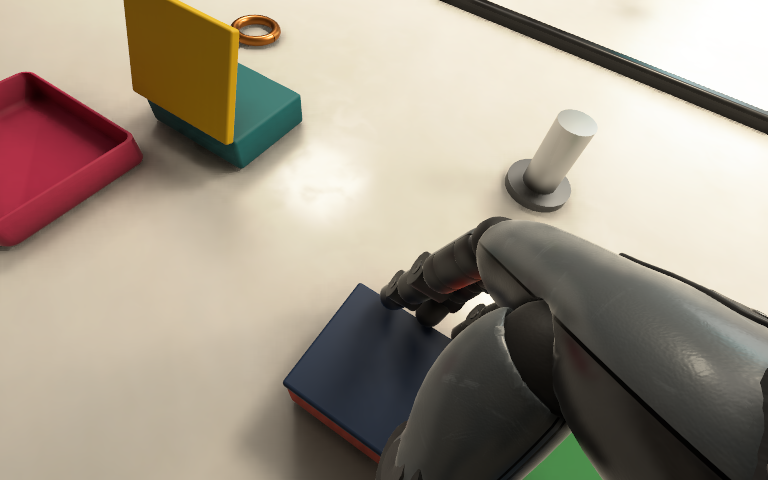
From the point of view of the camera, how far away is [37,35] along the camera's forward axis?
38.9 centimetres

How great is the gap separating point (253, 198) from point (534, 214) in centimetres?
23.0

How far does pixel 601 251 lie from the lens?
3.54 inches

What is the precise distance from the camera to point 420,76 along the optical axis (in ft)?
1.380

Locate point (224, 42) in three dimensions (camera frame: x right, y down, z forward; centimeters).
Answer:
(-10.1, -12.5, 24.7)

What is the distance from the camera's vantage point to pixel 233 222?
0.291 m

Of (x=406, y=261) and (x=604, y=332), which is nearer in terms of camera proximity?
(x=604, y=332)

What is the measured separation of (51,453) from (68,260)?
0.393 ft

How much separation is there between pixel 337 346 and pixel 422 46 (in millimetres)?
382

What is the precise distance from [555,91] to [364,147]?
0.238 metres

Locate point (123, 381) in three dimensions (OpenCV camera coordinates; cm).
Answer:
(-14.9, 8.1, 22.2)

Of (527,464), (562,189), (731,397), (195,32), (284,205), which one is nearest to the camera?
(731,397)

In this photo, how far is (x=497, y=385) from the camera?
8.0 centimetres

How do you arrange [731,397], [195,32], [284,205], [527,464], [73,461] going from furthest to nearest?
[284,205], [195,32], [73,461], [527,464], [731,397]

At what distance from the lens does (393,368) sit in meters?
0.204

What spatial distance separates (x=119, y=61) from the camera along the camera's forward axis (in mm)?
380

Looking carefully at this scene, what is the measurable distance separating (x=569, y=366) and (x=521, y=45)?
0.507 metres

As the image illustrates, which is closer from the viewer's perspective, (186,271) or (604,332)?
(604,332)

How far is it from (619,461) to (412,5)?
562 mm

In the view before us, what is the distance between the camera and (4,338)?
0.749ft

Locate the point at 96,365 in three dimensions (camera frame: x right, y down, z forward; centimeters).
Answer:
(-16.7, 7.3, 22.6)

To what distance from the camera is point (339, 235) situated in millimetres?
294

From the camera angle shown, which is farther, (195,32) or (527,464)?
(195,32)
